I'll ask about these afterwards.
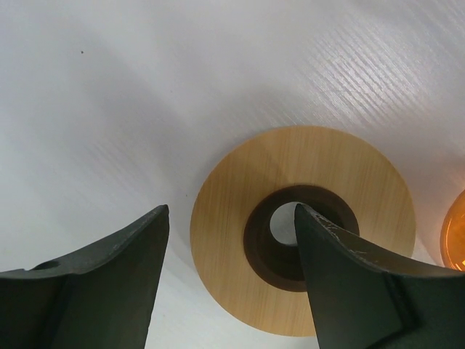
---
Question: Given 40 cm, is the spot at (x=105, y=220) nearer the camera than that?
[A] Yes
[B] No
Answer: A

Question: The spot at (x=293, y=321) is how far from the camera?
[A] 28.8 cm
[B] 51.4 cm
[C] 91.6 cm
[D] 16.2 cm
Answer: D

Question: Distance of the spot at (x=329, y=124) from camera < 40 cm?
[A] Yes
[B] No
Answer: A

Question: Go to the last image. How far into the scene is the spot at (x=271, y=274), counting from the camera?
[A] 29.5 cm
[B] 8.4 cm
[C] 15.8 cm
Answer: C

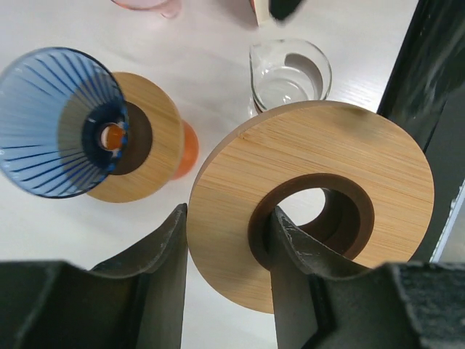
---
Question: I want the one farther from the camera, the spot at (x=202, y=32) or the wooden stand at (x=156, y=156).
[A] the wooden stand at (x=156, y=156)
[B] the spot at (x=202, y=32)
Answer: B

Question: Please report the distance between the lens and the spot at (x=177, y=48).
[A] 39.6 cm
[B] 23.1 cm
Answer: A

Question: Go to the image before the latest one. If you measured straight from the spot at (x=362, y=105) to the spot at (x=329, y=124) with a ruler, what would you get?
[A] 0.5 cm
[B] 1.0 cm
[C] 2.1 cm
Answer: C

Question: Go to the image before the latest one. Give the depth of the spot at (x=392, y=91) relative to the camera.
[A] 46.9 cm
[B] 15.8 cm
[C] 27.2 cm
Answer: B

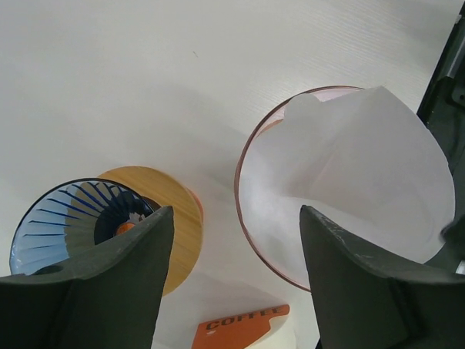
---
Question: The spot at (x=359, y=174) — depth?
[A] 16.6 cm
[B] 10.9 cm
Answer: A

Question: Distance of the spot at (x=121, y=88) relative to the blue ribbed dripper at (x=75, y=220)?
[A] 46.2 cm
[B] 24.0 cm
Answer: B

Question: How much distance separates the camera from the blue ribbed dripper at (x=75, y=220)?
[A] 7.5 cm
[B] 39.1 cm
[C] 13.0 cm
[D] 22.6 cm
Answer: D

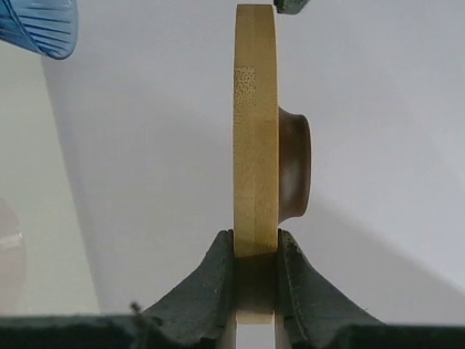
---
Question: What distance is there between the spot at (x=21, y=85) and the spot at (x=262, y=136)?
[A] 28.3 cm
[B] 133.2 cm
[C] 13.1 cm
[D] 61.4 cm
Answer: D

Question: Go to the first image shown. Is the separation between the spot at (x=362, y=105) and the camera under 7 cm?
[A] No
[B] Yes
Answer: A

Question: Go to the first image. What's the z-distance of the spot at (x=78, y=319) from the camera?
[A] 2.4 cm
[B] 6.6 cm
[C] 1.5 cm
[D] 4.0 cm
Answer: B

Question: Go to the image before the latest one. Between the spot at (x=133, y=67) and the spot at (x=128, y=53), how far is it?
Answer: 2.1 cm

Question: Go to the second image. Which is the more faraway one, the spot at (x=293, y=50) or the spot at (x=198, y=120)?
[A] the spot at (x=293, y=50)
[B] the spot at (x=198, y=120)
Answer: B

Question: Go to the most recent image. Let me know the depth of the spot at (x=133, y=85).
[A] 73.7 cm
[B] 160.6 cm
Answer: A

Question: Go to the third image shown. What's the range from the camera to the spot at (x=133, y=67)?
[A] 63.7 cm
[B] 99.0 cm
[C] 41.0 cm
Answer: C

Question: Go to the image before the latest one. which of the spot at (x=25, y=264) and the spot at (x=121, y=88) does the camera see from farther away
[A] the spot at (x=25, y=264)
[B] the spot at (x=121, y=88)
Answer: B

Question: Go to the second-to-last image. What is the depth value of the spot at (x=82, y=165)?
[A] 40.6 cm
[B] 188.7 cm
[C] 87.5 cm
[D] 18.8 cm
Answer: A

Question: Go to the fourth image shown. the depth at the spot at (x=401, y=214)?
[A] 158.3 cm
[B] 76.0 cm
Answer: B

